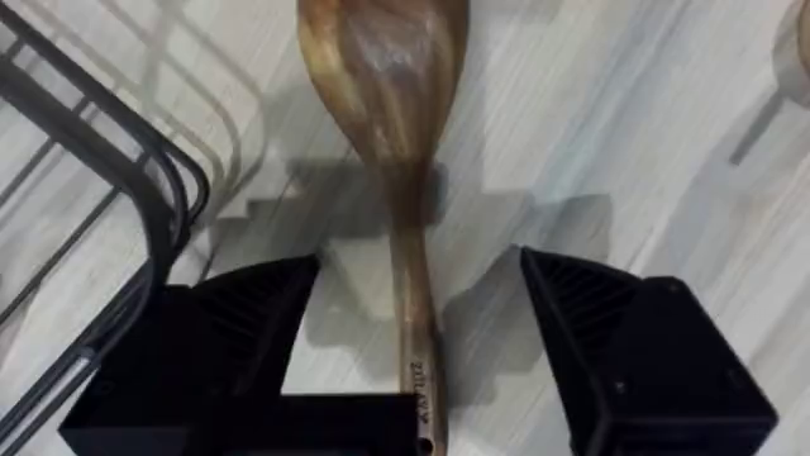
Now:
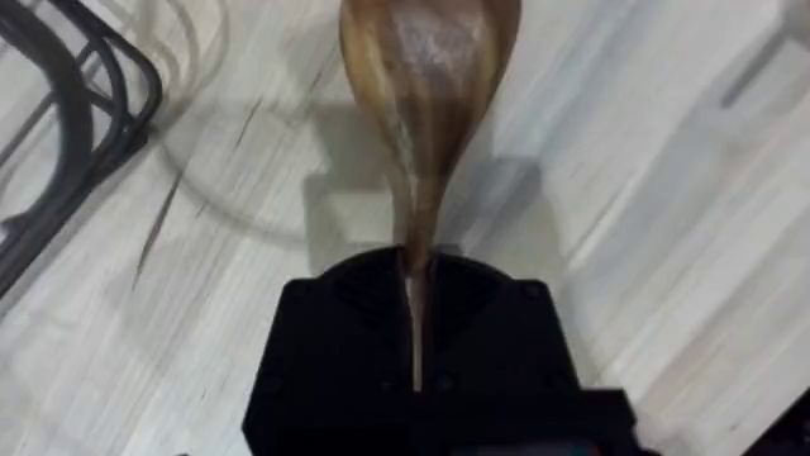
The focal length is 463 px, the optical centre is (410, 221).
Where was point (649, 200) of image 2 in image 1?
[670, 255]
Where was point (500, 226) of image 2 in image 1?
hidden
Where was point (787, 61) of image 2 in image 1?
[788, 119]
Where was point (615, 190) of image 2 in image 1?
[636, 248]
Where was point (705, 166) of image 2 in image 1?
[721, 220]
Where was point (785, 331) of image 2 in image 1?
out of view
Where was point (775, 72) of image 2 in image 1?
[778, 130]
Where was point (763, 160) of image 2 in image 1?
[776, 211]
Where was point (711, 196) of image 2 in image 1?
[730, 249]
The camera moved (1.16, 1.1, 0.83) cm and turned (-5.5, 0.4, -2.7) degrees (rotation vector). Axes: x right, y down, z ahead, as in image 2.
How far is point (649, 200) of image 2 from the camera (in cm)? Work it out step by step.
Same point in image 1: (670, 255)
Lens distortion: small
Without the rotation = (670, 255) rotated by (5.5, -0.4, 2.7) degrees = (664, 223)
Parallax in y = 223 - 200 = 23 px
Pixels from centre = 223 - 221 = 2 px
Depth = (focal length · move down - pixels from centre · move ahead) / parallax = (463 · 1.1 - 2 · 0.83) / 23 = (509.3 - 1.66) / 23 = 507.64 / 23 = 22.1 cm
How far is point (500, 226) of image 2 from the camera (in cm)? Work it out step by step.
Same point in image 1: hidden, so can't triangulate
Estimated depth ≈ 21.9 cm
